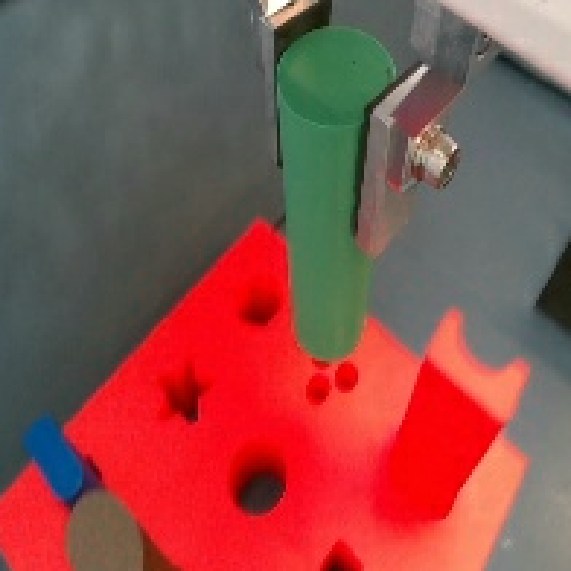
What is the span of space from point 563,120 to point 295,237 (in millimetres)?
468

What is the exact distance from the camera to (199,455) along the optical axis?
28.3 centimetres

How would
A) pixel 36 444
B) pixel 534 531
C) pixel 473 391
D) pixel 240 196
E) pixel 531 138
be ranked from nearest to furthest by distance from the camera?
pixel 473 391, pixel 36 444, pixel 534 531, pixel 240 196, pixel 531 138

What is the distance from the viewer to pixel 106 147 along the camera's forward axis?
1.121 ft

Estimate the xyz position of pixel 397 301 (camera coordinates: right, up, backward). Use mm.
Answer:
(96, -10, -388)

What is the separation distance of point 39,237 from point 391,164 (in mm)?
288

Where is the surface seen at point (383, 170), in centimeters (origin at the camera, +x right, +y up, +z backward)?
(2.5, 2.2, -11.3)

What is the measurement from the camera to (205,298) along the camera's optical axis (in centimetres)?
33.4

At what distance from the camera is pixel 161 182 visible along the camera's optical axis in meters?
0.364

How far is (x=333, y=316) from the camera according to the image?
0.169 meters

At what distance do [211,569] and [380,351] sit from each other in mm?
146

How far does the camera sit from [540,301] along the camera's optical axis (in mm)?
373

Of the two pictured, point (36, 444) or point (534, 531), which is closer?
point (36, 444)

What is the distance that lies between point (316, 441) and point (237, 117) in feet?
0.728

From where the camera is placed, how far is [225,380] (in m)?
0.306

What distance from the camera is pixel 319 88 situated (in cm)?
12.2

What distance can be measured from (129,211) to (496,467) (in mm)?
289

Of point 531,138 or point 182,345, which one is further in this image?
point 531,138

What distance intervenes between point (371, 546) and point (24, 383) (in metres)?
0.244

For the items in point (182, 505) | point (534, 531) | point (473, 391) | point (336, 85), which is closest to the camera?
point (336, 85)

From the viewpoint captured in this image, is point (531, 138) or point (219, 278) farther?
point (531, 138)

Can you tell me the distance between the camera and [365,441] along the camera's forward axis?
0.283m

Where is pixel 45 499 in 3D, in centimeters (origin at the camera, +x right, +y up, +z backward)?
(-14.1, -9.5, -27.5)
